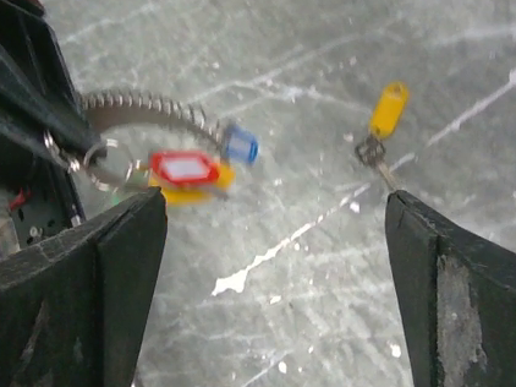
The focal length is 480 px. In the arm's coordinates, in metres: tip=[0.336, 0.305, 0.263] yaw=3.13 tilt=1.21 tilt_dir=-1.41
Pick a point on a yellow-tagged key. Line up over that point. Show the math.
Yellow-tagged key: at (389, 109)
Where the gripper would land: (421, 247)
Gap right in the picture ≈ -0.017 m
Gap up in the picture ≈ 0.113 m
Picture right, in the arm's axes = (cos(yaw), sin(yaw)) = (cos(3.13), sin(3.13)) = (-1.000, 0.012)
Picture up, in the arm's axes = (-sin(yaw), cos(yaw)) = (-0.012, -1.000)
Move = gap right × picture right + gap up × picture up = -0.017 × (-1.000, 0.012) + 0.113 × (-0.012, -1.000) = (0.016, -0.113) m
New position = tip + move = (0.336, 0.305) + (0.016, -0.113) = (0.352, 0.192) m
Distance to move = √(0.016² + (-0.113)²) = 0.114 m
Lined up already (within 0.02 m)? 0.114 ≥ 0.02, so no
